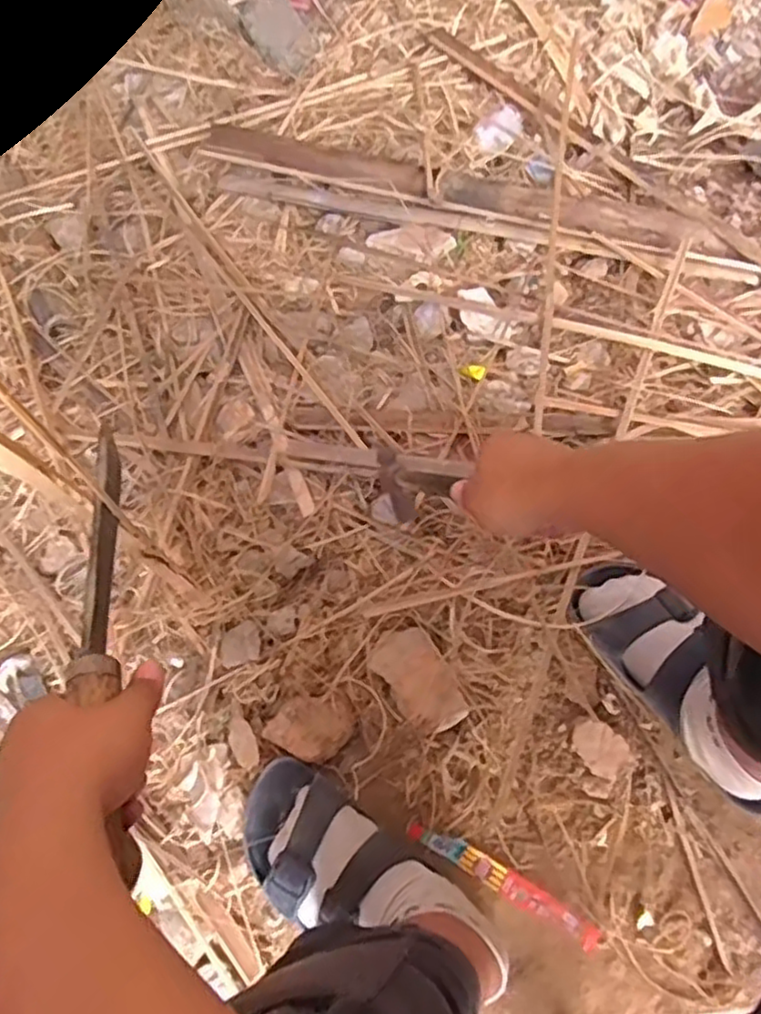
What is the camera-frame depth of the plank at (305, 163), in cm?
86.9
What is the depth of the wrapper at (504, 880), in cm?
63.4
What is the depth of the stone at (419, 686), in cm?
66.9
